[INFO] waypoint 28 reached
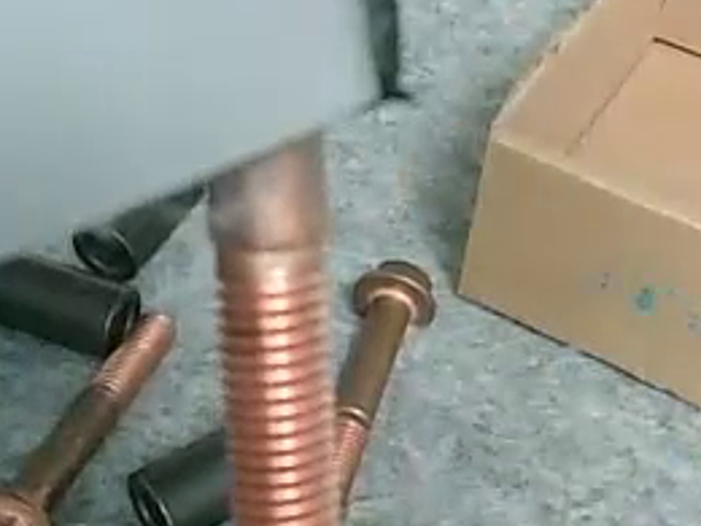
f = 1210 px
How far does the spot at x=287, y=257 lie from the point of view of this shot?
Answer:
About 0.108 m.
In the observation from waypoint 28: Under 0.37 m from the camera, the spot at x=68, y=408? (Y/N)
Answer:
Y.
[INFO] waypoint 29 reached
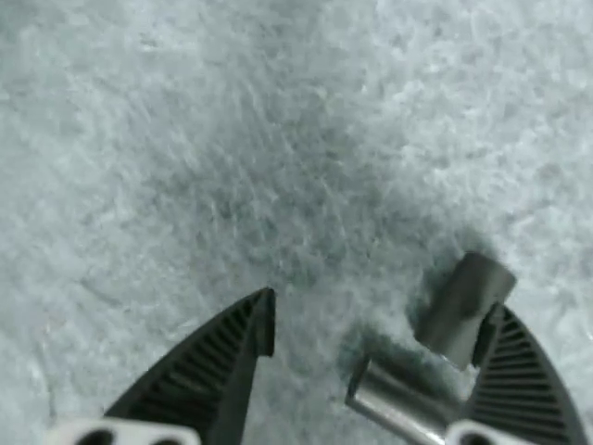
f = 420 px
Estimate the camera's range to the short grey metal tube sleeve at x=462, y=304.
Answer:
I'd say 0.130 m.
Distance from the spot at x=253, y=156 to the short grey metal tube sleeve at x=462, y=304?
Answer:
Just about 0.088 m.
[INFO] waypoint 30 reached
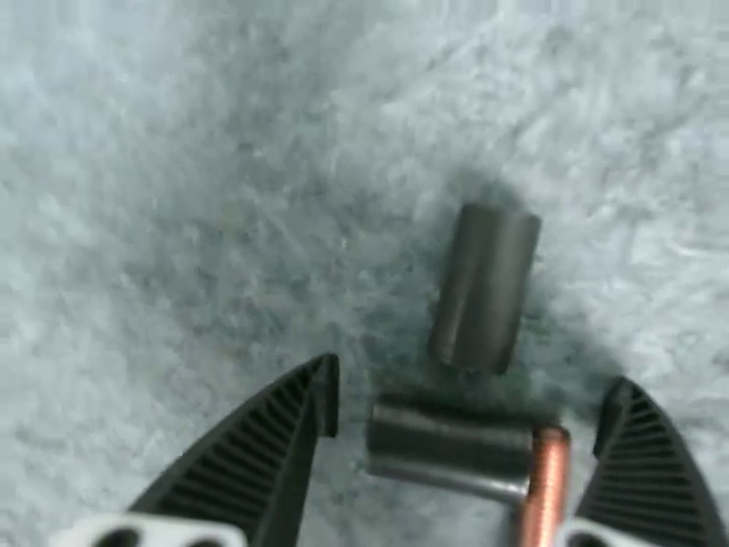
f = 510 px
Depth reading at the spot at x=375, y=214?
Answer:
It's 0.122 m away.
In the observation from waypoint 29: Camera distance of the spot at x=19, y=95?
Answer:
The camera is 0.164 m from the spot at x=19, y=95.
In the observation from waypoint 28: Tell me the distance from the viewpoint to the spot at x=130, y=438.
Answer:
It's roughly 0.268 m from the lens.
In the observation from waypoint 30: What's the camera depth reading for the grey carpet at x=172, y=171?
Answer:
About 0.132 m from the camera.
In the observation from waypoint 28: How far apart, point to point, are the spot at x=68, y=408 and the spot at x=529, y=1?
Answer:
That's roughly 0.234 m.
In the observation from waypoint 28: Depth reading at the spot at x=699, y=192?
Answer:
Its depth is about 0.354 m.
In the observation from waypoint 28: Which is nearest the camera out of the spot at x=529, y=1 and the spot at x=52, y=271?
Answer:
The spot at x=52, y=271 is in front.
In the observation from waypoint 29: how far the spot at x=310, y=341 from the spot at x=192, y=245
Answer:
Roughly 0.054 m.
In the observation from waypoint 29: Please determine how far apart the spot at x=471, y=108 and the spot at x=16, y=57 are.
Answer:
They're about 0.179 m apart.
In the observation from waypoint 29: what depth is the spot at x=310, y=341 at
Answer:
It's roughly 0.143 m from the lens.
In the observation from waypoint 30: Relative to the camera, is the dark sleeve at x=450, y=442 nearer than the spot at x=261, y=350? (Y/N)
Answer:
Y.
